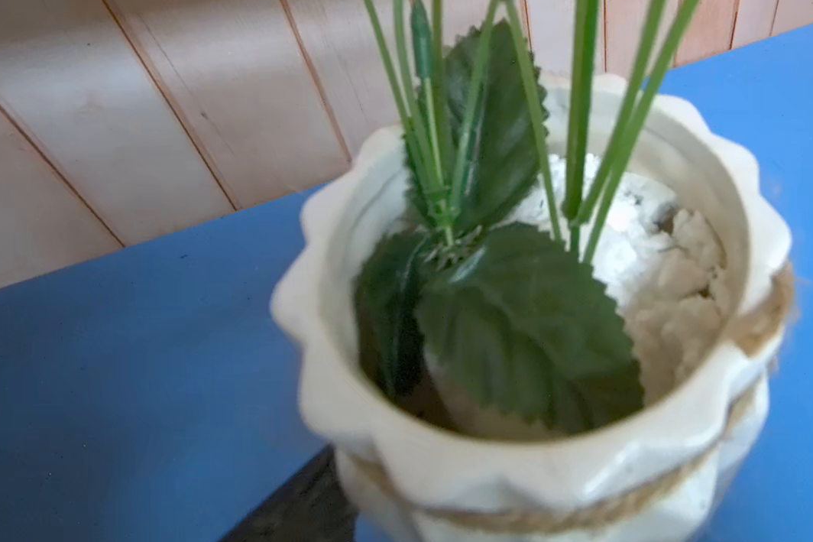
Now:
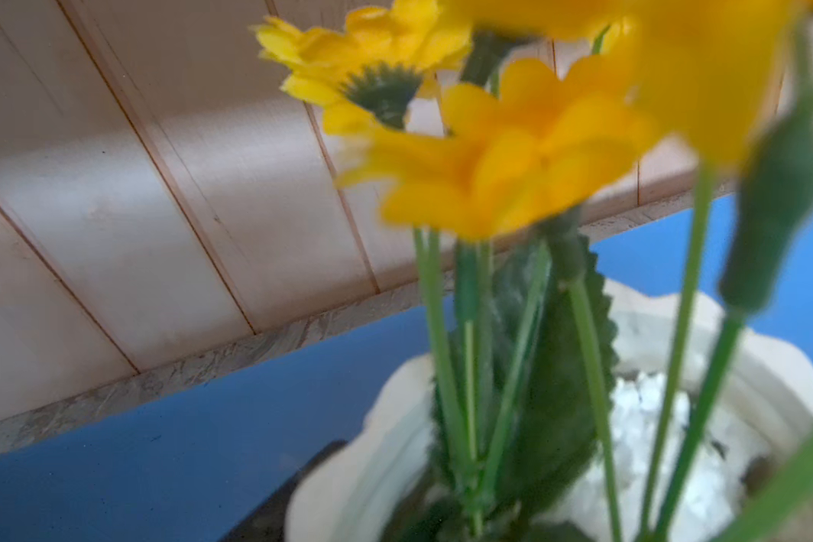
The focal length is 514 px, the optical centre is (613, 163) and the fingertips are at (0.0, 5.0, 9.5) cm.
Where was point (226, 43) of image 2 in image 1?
out of view
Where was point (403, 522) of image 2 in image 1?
[391, 247]
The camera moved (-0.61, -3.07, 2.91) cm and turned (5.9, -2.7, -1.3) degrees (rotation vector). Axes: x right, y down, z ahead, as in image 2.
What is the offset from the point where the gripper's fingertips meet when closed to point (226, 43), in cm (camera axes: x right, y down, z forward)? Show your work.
Same point in image 1: out of view, so can't triangulate
Depth by eye ≈ 25.0 cm
Right of the camera ≈ -18.8 cm
Down from the camera ≈ -5.5 cm
From the fingertips = (right, down, depth) - fingertips = (-18.8, -5.5, 25.0) - (0.0, 5.0, 9.5) = (-18.8, -10.5, 15.5) cm
Would closing now pinch that exact spot? no
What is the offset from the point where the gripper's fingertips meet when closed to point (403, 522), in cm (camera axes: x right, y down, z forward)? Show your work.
Same point in image 1: (391, 247)
Lens distortion: small
Corrected for the turn = (391, 247) rotated by (-5.9, 2.7, 1.3) degrees = (412, 295)
Shift in y = 295 - 522 = -227 px
Pixels from centre = 295 - 163 = 132 px
Depth = (focal length × move down - pixels from centre × move ahead) / shift = (514 × (-3.07) - 132 × 2.91) / (-227) = (-1577.98 - 384.12) / (-227) = -1962.1 / (-227) = 8.6 cm
Right of the camera ≈ -3.5 cm
Down from the camera ≈ 5.6 cm
From the fingertips = (right, down, depth) - fingertips = (-3.5, 5.6, 8.6) - (0.0, 5.0, 9.5) = (-3.5, 0.6, -0.9) cm
Would closing now pinch that exact spot? maybe
